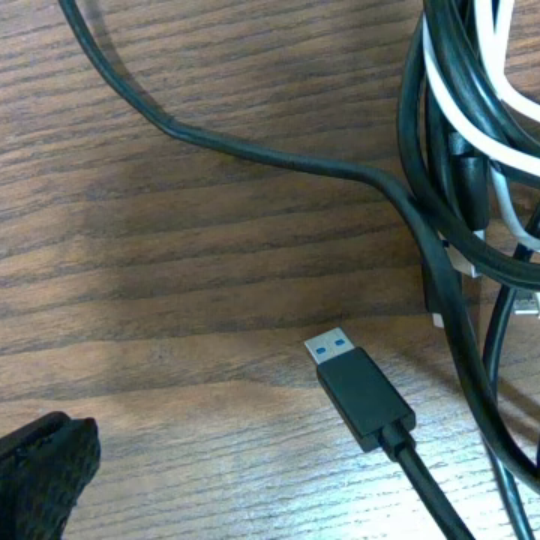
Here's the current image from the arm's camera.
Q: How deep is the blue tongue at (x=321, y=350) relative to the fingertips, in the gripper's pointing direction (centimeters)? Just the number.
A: 4.5
